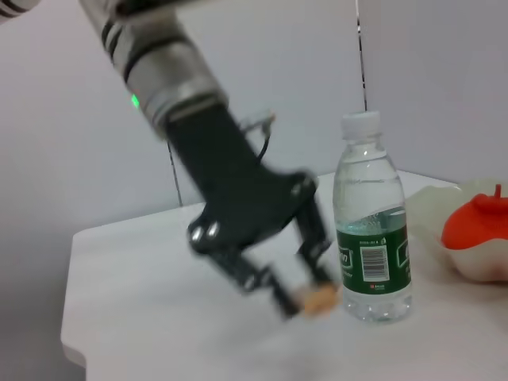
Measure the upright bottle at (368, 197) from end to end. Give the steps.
True size ≈ 17.7 cm
Edge pixels: (360, 113), (380, 322)
Apparent size = √((380 - 360)² + (322 - 113)²) = 210 px
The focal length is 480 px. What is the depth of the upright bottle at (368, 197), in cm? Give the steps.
Depth = focal length · true size / apparent size = 480 · 17.7 / 210 = 40.5 cm
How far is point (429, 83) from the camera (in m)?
0.782
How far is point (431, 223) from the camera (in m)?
0.537
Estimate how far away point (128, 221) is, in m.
0.853
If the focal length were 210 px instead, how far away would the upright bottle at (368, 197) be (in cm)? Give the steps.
Depth = focal length · true size / apparent size = 210 · 17.7 / 210 = 17.7 cm
